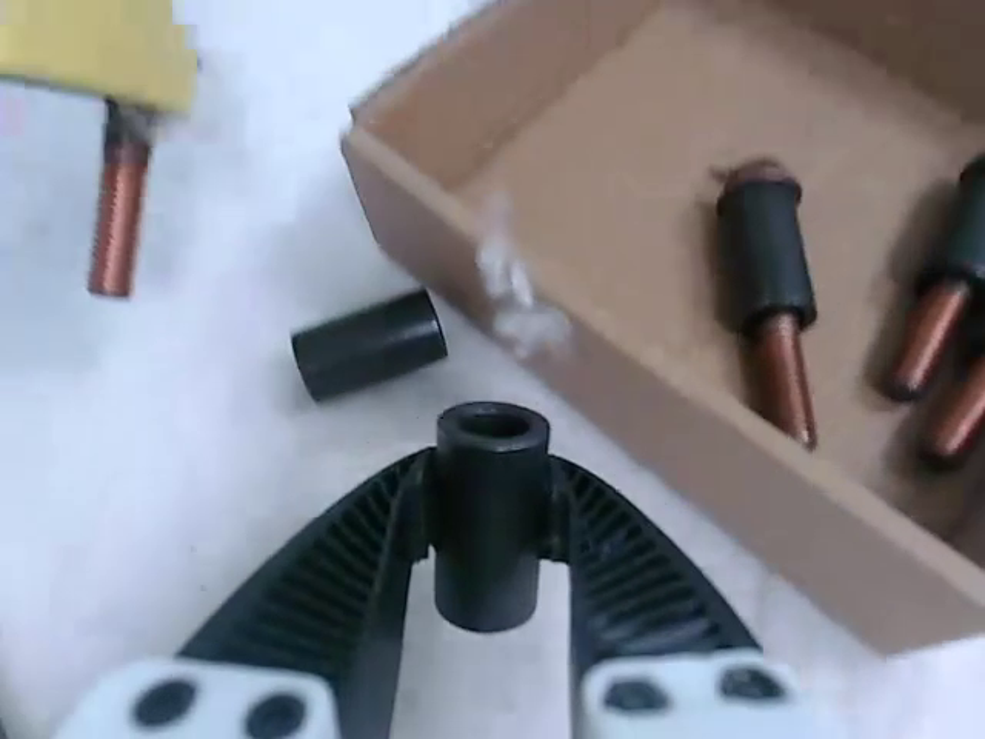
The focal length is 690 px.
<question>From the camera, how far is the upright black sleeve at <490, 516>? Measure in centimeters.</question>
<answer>roughly 11.2 cm</answer>
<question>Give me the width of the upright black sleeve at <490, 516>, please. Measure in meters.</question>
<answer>roughly 0.018 m</answer>
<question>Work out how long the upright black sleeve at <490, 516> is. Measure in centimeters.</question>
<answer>roughly 3.9 cm</answer>
